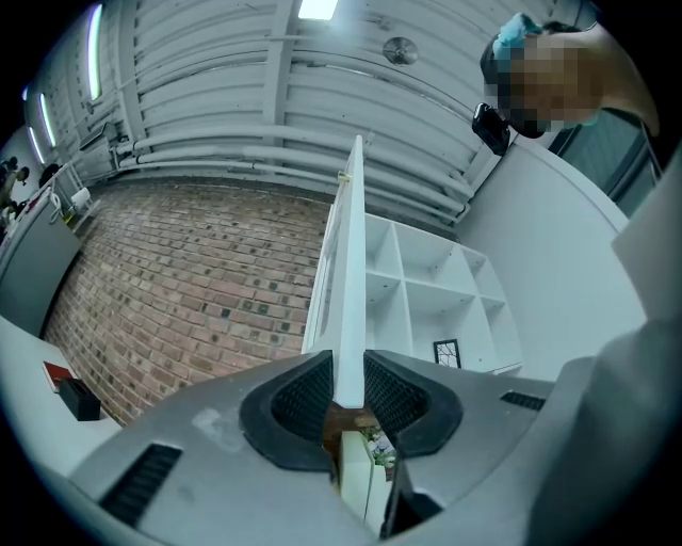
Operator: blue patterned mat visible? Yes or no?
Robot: no
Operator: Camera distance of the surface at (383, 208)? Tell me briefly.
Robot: 1.354 meters from the camera.
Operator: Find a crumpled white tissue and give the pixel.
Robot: I can't see the crumpled white tissue here.
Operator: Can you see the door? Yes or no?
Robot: yes
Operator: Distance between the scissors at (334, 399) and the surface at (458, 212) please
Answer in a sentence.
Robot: I can't find the scissors in this picture.
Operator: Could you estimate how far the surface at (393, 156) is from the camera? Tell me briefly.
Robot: About 0.959 meters from the camera.
